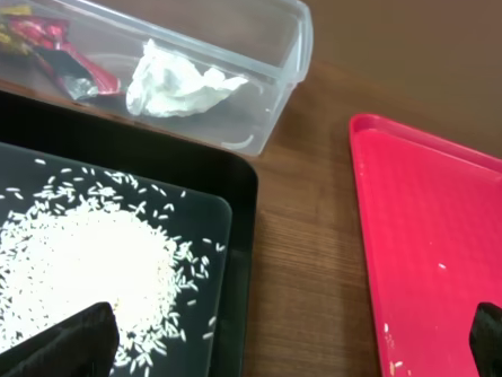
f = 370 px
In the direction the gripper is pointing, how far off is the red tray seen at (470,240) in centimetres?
around 25.3 centimeters

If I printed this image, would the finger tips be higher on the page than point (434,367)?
yes

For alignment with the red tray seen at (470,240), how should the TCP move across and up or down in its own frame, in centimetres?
18.4 centimeters right, 14.4 centimeters down

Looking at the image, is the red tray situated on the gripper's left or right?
right

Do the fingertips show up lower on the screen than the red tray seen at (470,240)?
yes

